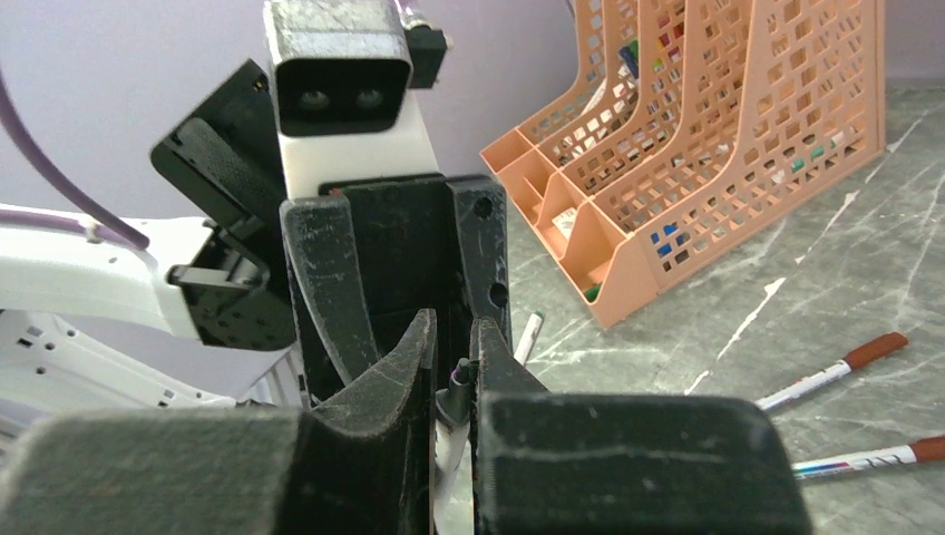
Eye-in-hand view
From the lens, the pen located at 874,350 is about 35.0 centimeters away.
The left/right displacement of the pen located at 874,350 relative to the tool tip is 29.3 centimeters to the right.
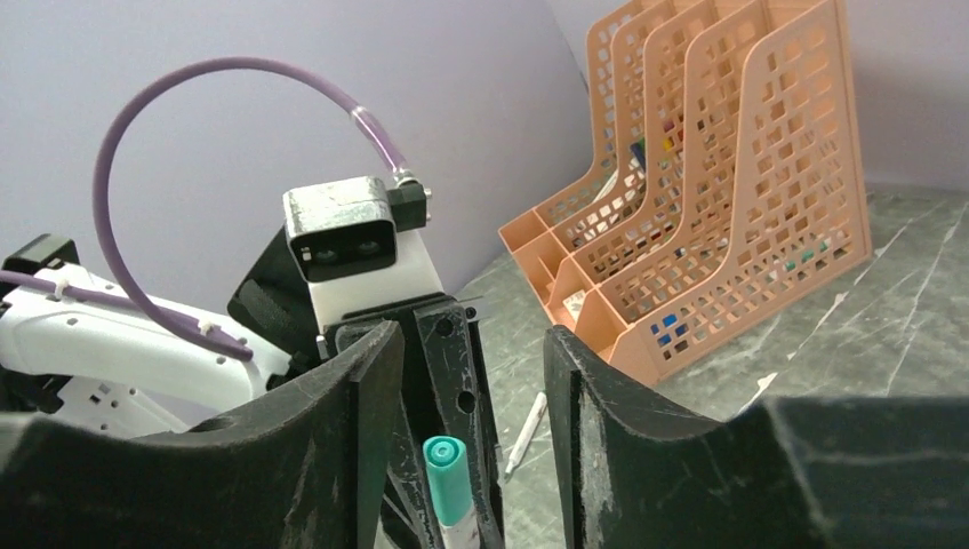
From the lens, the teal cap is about 14.4 centimeters away.
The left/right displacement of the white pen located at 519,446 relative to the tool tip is 3.4 centimeters to the right.
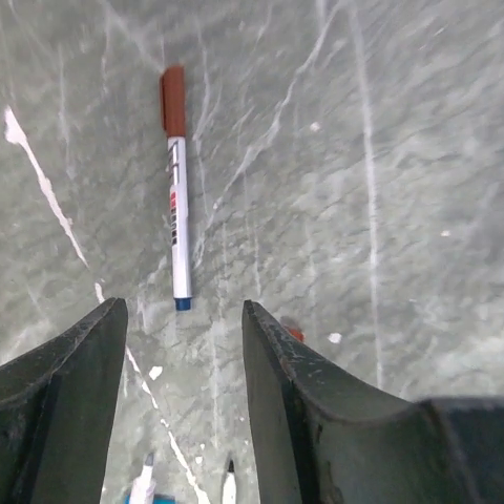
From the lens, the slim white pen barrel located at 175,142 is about 26.4 centimeters away.
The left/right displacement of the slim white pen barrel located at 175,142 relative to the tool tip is 1.1 centimeters to the left.
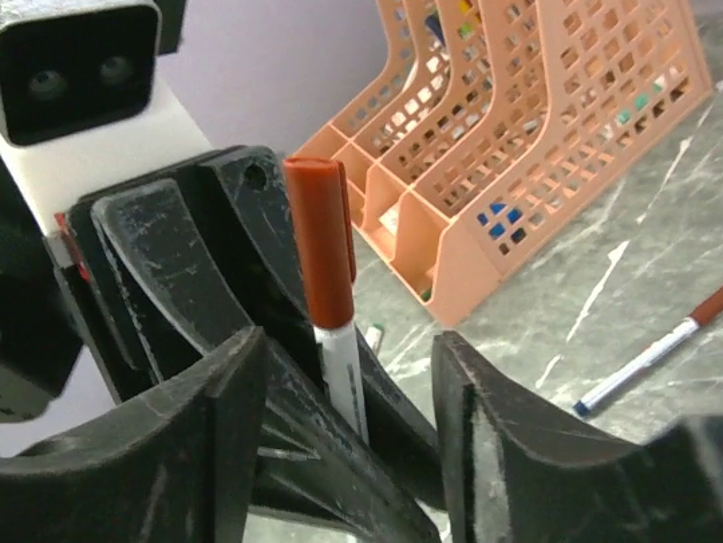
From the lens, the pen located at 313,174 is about 12.0 centimeters away.
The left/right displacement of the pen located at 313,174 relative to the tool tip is 0.7 centimeters to the left.
